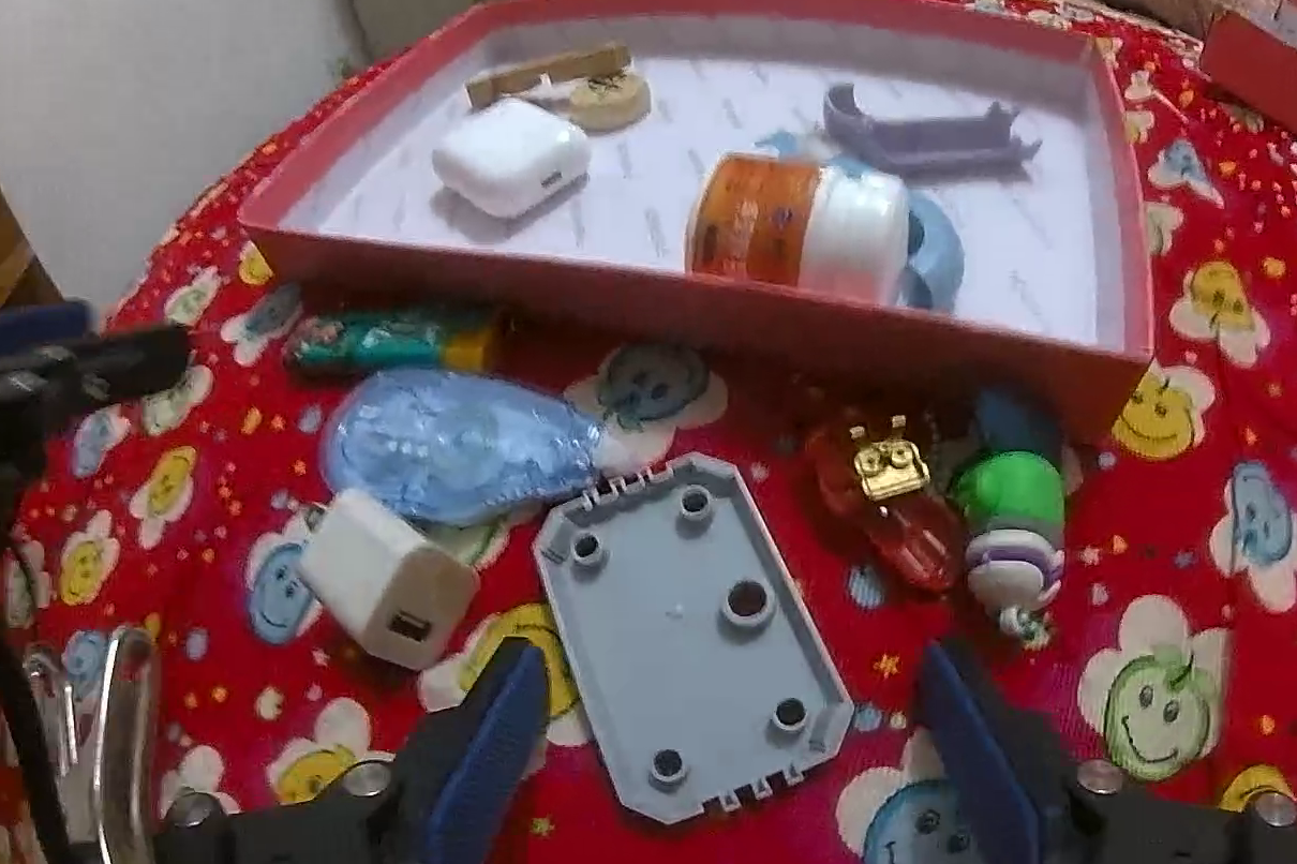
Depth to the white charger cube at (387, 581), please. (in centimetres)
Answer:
11.0 cm
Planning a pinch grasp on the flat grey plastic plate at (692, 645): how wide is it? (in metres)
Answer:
0.046 m
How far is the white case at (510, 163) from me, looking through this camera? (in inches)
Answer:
7.1 in
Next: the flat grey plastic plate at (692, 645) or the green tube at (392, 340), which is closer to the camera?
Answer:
The flat grey plastic plate
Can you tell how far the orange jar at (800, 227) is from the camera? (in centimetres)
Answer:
12.6 cm
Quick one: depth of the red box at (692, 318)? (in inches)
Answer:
5.7 in
